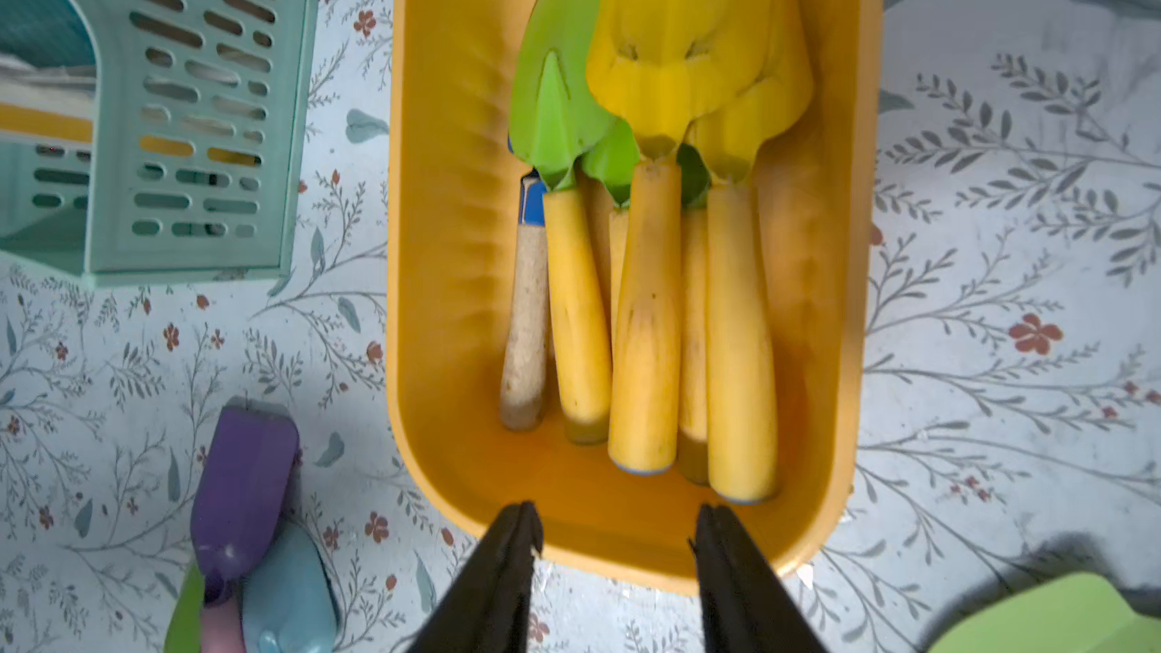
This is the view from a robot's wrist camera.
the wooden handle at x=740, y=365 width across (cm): 2.1
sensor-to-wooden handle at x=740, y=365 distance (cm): 15.7
